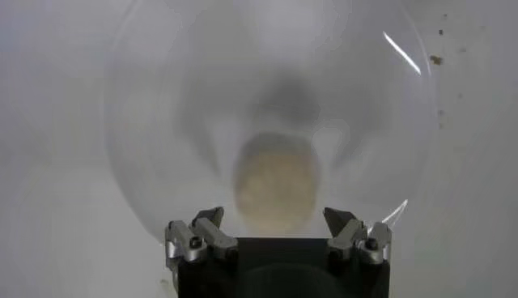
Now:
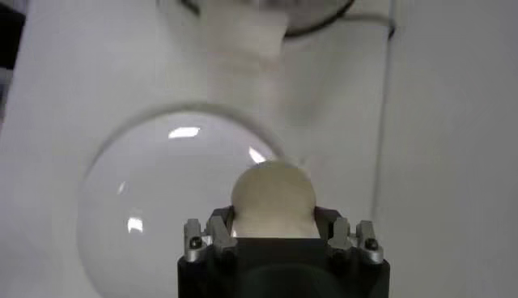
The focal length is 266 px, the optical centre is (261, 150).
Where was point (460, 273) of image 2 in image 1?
out of view
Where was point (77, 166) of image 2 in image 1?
[94, 34]
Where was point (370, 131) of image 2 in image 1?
out of view
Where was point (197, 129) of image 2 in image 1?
out of view
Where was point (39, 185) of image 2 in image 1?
[43, 65]
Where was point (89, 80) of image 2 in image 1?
out of view
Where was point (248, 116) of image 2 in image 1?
out of view
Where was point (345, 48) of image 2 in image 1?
out of view
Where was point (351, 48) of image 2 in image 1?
out of view
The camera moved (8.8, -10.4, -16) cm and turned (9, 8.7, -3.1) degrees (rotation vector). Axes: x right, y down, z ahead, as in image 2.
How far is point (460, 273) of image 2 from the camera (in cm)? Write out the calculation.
Same point in image 1: out of view, so can't triangulate
Depth ≈ 33.1 cm
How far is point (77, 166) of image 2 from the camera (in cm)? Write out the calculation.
Same point in image 1: (94, 34)
Lens distortion: small
With the camera's turn undone = (94, 34) rotated by (-9, -8.7, 3.1) degrees = (50, 61)
Shift in y = 61 − 166 = -105 px
Pixels from centre = 61 − 150 = -89 px
Depth = (focal length × move down − pixels from centre × move ahead) / shift = (266 × (-10.4) − (-89) × (-16)) / (-105) = (-2766.4 − 1424) / (-105) = -4190.4 / (-105) = 39.9 cm
